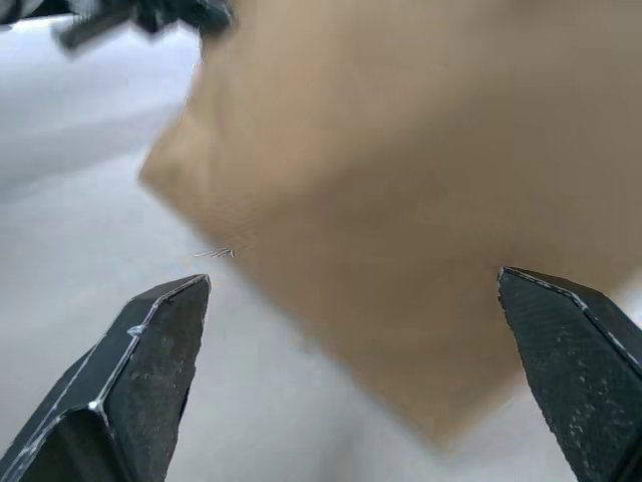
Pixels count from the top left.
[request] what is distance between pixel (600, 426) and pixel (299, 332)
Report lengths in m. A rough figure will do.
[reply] 0.14 m
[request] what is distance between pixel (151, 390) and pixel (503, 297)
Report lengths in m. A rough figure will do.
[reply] 0.08 m
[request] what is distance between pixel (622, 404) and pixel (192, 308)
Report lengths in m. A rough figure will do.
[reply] 0.08 m
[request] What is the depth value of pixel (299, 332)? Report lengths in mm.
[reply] 188 mm
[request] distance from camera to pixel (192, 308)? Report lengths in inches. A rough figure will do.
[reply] 4 in
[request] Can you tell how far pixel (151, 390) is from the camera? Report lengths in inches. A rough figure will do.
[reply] 3 in
